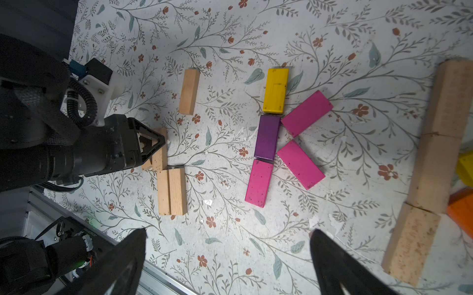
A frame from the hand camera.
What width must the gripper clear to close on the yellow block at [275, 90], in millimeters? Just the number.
29
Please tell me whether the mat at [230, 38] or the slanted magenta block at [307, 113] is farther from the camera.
mat
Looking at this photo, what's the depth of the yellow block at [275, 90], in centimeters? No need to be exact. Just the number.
24
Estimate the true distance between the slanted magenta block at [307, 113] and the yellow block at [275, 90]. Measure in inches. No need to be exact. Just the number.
2
